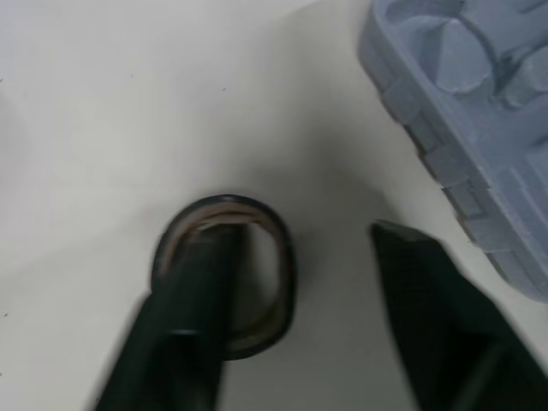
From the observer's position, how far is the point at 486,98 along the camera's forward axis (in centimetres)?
11.9

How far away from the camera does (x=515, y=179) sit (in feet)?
0.379

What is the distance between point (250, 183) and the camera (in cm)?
10.7

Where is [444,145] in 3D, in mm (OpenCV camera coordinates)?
(53, -18, 103)

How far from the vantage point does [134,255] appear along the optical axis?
0.098 meters

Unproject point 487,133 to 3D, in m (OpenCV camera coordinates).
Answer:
(0.076, -0.025, 0.117)

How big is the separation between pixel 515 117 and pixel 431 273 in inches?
3.46

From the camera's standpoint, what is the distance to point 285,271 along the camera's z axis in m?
0.100

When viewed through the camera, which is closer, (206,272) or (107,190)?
(206,272)

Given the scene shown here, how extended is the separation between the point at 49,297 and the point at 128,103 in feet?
0.211

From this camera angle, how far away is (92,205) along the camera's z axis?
10.0cm

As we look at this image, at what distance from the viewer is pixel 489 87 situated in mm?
119

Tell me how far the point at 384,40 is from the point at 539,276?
0.085 m

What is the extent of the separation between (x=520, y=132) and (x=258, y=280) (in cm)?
10.9

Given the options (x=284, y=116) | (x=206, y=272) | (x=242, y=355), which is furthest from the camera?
(x=284, y=116)

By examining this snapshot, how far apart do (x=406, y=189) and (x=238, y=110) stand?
6.3 centimetres

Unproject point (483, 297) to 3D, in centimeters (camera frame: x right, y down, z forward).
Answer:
(4.3, 1.9, 6.7)

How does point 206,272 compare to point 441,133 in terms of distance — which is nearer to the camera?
point 206,272

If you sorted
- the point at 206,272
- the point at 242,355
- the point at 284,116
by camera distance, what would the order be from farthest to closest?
the point at 284,116 → the point at 242,355 → the point at 206,272

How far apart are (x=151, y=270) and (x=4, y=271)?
0.041 metres

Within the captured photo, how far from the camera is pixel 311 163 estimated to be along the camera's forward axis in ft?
0.364

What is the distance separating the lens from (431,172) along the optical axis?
11.3cm
